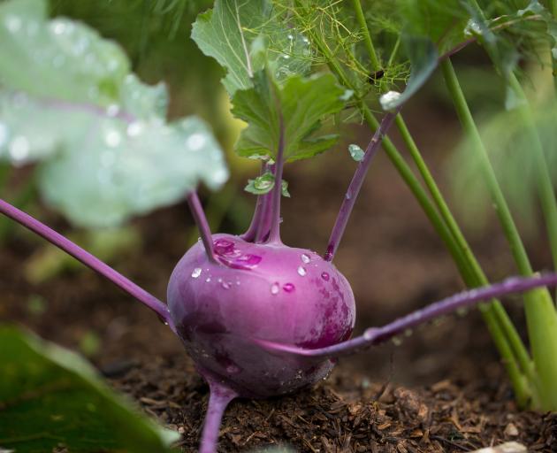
Prompt: Give your best guess for how wide the small green leaflet at (x=293, y=112) is.
Response: Just about 0.042 m.

Prompt: Give your best guess for how wide the purple stem at (x=357, y=186) is.
Response: Just about 0.005 m.

Prompt: The purple stem at (x=357, y=186) vs the green leaf at (x=131, y=171), which is nearer the lens?
Response: That would be the green leaf.

Prompt: How far do you reckon the small green leaflet at (x=293, y=112) is from the purple stem at (x=357, y=186)?
Response: That's roughly 0.047 m.

